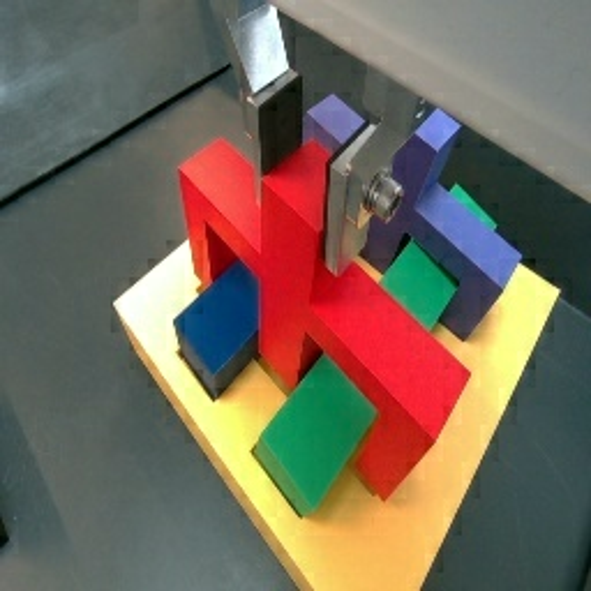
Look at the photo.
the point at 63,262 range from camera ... 348 mm
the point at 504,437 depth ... 264 mm
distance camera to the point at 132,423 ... 270 mm
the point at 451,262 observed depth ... 220 mm
